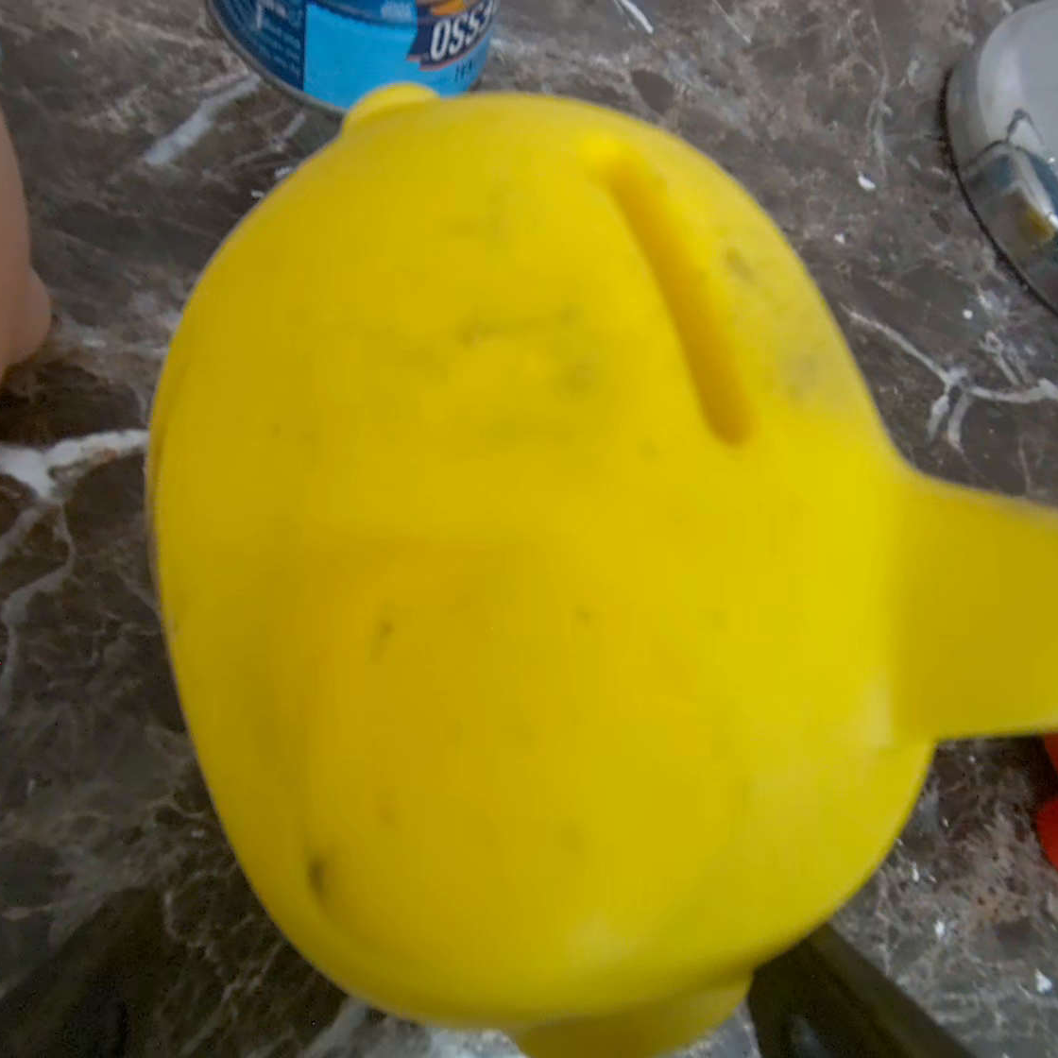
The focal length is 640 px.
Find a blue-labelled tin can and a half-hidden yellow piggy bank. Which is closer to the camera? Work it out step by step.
Blue-labelled tin can: at (332, 49), depth ≈ 16.0 cm
Half-hidden yellow piggy bank: at (502, 474), depth ≈ 5.7 cm
Compare the depths: 5.7 < 16.0
Closer: half-hidden yellow piggy bank
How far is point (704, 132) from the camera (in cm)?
21.4
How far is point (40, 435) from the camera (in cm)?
13.7
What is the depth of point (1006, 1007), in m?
0.160
